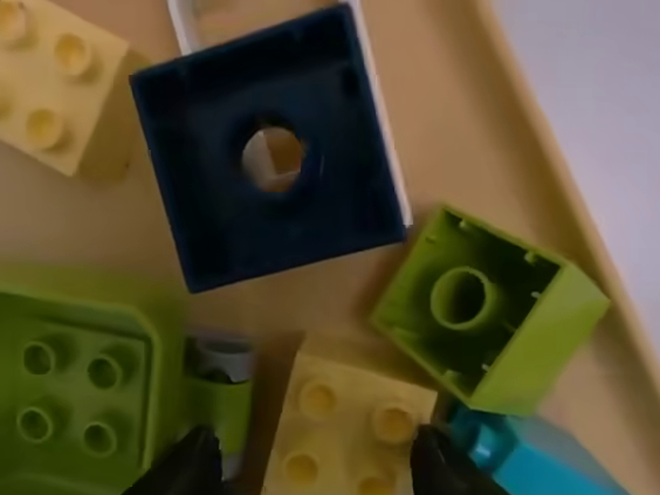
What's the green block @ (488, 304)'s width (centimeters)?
About 4.0 cm
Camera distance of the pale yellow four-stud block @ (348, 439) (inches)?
About 4.0 in
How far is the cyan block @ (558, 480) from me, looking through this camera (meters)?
About 0.086 m
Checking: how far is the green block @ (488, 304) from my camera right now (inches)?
About 3.5 in
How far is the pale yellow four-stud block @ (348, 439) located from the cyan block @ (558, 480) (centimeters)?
About 4.2 cm
